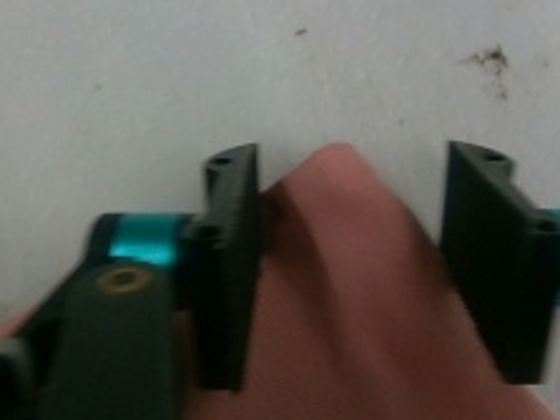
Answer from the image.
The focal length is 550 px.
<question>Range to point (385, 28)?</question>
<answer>Around 12.4 cm.</answer>
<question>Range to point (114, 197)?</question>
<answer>Around 12.0 cm.</answer>
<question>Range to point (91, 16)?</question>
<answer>Around 13.3 cm.</answer>
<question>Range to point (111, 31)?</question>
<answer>Around 13.1 cm.</answer>
